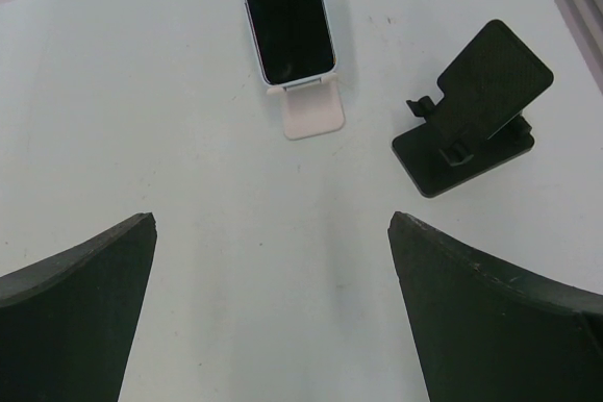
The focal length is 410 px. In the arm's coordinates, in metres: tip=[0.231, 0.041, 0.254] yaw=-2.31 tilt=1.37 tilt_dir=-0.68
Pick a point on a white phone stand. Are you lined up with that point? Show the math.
White phone stand: at (312, 110)
Spot straight below the gripper: (346, 316)
Gap right in the image ≈ -0.018 m
Gap up in the image ≈ 0.214 m
Image right, in the arm's axes = (cos(yaw), sin(yaw)) = (cos(-2.31), sin(-2.31)) = (-0.674, -0.739)
Image up, in the arm's axes = (-sin(yaw), cos(yaw)) = (0.739, -0.674)
Move = gap right × image right + gap up × image up = -0.018 × (-0.674, -0.739) + 0.214 × (0.739, -0.674) = (0.170, -0.131) m
Goal = tip + move = (0.231, 0.041) + (0.170, -0.131) = (0.401, -0.090) m
Distance to move = √(0.170² + (-0.131)²) = 0.215 m
Lined up (within 0.02 m)? 0.215 ≥ 0.02, so no
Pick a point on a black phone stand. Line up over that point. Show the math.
Black phone stand: at (474, 130)
Spot straight below the gripper: (346, 316)
Gap right in the image ≈ 0.119 m
Gap up in the image ≈ 0.123 m
Image right, in the arm's axes = (cos(yaw), sin(yaw)) = (cos(-2.31), sin(-2.31)) = (-0.674, -0.739)
Image up, in the arm's axes = (-sin(yaw), cos(yaw)) = (0.739, -0.674)
Move = gap right × image right + gap up × image up = 0.119 × (-0.674, -0.739) + 0.123 × (0.739, -0.674) = (0.011, -0.171) m
Goal = tip + move = (0.231, 0.041) + (0.011, -0.171) = (0.242, -0.130) m
Distance to move = √(0.011² + (-0.171)²) = 0.171 m
Lined up before moving (within 0.02 m)? 0.171 ≥ 0.02, so no
